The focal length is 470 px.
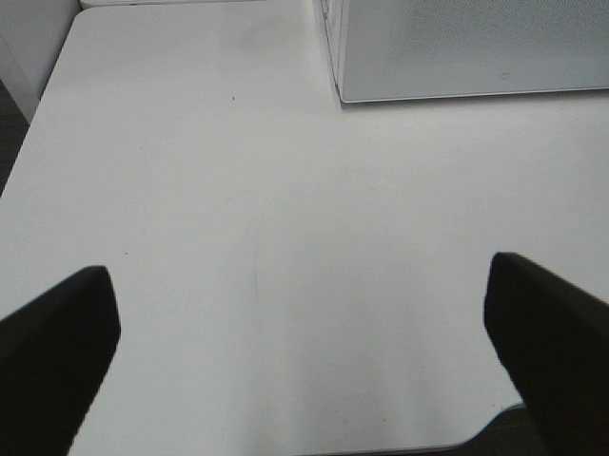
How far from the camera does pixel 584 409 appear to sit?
87mm

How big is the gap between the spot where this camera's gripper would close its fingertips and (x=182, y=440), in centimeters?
25.5

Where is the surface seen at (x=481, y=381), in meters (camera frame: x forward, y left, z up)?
(0.347, -0.131, -0.128)

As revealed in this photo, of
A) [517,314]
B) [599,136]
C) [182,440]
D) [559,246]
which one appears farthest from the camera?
[599,136]

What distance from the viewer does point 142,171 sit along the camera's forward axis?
0.48 m

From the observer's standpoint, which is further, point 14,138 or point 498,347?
point 14,138

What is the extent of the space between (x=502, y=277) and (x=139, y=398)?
0.31 meters

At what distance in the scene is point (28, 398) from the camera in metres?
0.08

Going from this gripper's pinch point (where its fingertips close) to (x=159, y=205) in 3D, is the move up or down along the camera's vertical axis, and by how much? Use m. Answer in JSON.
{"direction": "up", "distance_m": 0.033}

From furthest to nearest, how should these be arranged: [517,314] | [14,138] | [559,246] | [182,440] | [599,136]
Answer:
[14,138], [599,136], [559,246], [182,440], [517,314]

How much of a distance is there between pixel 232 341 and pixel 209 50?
1.314 ft

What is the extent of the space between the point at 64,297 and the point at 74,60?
0.60m

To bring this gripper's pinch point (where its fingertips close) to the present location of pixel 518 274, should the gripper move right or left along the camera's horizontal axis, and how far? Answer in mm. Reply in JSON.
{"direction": "right", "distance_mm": 49}

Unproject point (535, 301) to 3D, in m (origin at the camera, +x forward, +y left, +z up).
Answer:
(0.101, -0.050, -0.020)

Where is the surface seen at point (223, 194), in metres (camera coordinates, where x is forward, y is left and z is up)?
(0.462, 0.078, 0.013)

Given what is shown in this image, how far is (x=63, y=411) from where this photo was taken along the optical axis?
0.316 ft

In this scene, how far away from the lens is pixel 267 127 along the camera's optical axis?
521mm

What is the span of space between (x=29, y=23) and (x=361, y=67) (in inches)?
15.45

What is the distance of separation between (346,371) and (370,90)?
0.30 metres

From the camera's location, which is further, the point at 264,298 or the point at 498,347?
the point at 264,298

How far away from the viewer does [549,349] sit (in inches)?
3.86

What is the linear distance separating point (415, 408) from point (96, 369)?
0.917 feet

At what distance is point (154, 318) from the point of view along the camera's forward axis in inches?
15.00

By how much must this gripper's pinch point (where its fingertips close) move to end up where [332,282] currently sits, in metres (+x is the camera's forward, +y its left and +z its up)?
(0.278, -0.025, -0.033)

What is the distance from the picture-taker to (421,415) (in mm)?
333

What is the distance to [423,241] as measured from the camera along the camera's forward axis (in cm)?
42.4

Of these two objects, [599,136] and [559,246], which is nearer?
[559,246]
